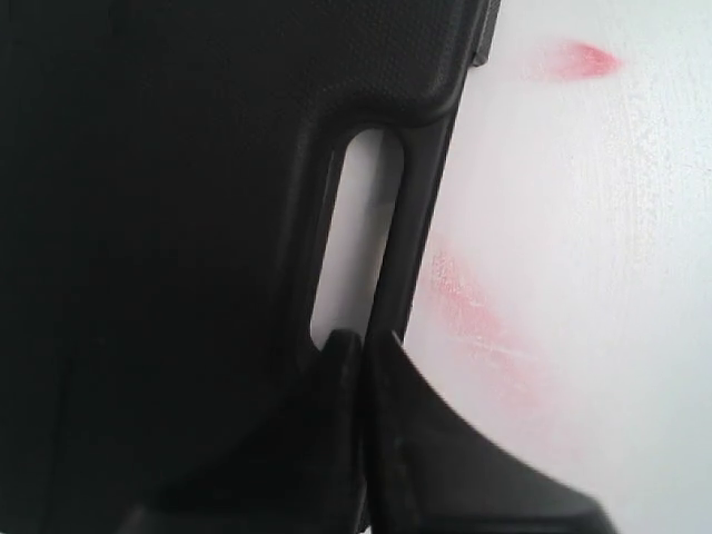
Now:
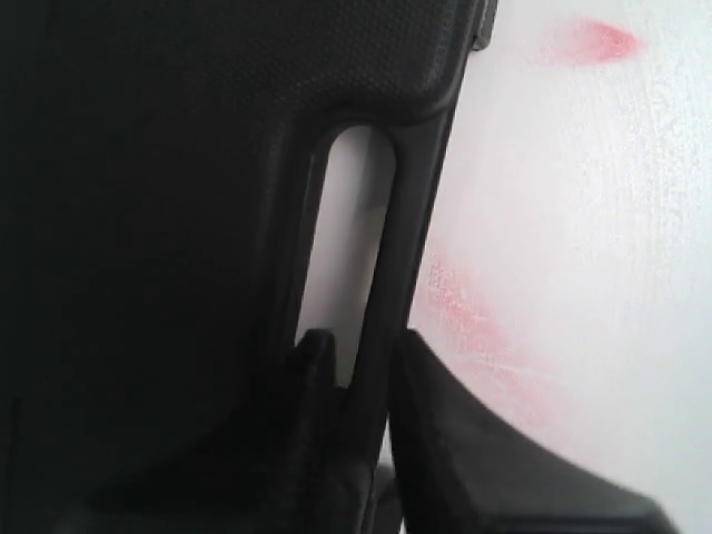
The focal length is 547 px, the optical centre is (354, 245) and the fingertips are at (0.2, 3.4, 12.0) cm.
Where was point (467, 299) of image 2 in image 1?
[466, 287]
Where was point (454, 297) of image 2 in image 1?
[454, 285]
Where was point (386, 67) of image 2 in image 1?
[398, 76]
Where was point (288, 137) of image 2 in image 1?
[313, 134]
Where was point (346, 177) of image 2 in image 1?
[360, 175]
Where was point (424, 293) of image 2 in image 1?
[427, 280]
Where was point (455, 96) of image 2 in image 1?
[456, 102]
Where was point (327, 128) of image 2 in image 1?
[345, 130]
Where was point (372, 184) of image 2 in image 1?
[382, 180]
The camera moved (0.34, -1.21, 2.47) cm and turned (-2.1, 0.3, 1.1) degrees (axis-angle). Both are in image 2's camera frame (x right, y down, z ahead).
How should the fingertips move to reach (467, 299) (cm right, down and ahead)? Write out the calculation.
Same point in image 1: (466, 287)
Lens distortion: small
Corrected for the turn = (466, 287) rotated by (2.1, -0.3, -1.1) degrees = (463, 265)
Disparity in y = 265 - 299 = -34 px
Pixels from centre = 265 - 245 = 20 px
Depth = (focal length * move down - pixels from centre * move ahead) / disparity = (547 * (-1.21) - 20 * 2.47) / (-34) = (-661.87 - 49.4) / (-34) = -711.27 / (-34) = 20.9 cm
Right of the camera = (x - centre x) * depth / focal length = (467 - 354) * 20.9 / 547 = 4.3 cm
Down from the camera = (y - centre y) * depth / focal length = (299 - 245) * 20.9 / 547 = 2.1 cm
Offset = (right, down, depth) - fingertips = (4.3, 2.1, 20.9) - (0.2, 3.4, 12.0) = (4.1, -1.3, 8.9) cm
If I closed now, would that point be between the fingertips? no
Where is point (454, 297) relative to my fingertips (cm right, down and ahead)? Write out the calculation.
Same point in image 1: (454, 285)
Lens distortion: small
Corrected for the turn = (454, 285) rotated by (2.1, -0.3, -1.1) degrees = (451, 263)
Disparity in y = 263 - 297 = -34 px
Pixels from centre = 263 - 245 = 18 px
Depth = (focal length * move down - pixels from centre * move ahead) / disparity = (547 * (-1.21) - 18 * 2.47) / (-34) = (-661.87 - 44.46) / (-34) = -706.33 / (-34) = 20.8 cm
Right of the camera = (x - centre x) * depth / focal length = (454 - 354) * 20.8 / 547 = 3.8 cm
Down from the camera = (y - centre y) * depth / focal length = (297 - 245) * 20.8 / 547 = 2.0 cm
Offset = (right, down, depth) - fingertips = (3.8, 2.0, 20.8) - (0.2, 3.4, 12.0) = (3.6, -1.4, 8.8) cm
If I closed now, would that point be between the fingertips? no
